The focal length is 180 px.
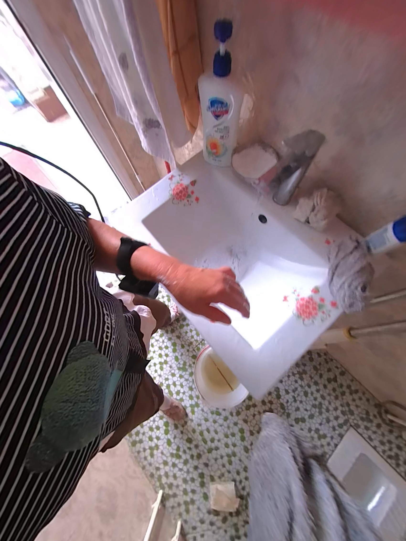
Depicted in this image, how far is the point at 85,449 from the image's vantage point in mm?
164

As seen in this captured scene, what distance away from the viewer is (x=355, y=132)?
34.7 centimetres

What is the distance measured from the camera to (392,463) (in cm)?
92.8

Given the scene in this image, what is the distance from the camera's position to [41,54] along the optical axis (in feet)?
2.053

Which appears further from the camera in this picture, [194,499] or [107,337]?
[194,499]

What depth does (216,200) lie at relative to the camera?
1.841 ft

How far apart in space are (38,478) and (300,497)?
0.655 ft

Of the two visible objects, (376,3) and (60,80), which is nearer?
(376,3)

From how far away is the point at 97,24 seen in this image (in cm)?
37.1

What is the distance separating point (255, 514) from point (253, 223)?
544 mm

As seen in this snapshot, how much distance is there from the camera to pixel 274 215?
0.503m

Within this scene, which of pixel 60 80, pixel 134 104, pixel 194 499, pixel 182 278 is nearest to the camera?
pixel 182 278

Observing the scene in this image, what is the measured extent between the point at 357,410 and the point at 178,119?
5.197 feet

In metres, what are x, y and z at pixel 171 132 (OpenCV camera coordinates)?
(-0.085, -0.376, 0.486)

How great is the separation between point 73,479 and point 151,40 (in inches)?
24.78

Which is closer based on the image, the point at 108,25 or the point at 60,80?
the point at 108,25

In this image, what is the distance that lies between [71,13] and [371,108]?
881 mm

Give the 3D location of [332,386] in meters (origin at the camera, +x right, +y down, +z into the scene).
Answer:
(0.757, 0.679, 1.044)

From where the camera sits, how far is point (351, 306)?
1.206 ft

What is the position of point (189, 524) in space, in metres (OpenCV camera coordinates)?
(-0.067, 1.304, 0.920)

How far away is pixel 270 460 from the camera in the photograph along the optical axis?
171 mm

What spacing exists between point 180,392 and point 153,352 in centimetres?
29.2

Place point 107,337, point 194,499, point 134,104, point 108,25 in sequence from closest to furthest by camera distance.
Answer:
1. point 107,337
2. point 108,25
3. point 134,104
4. point 194,499
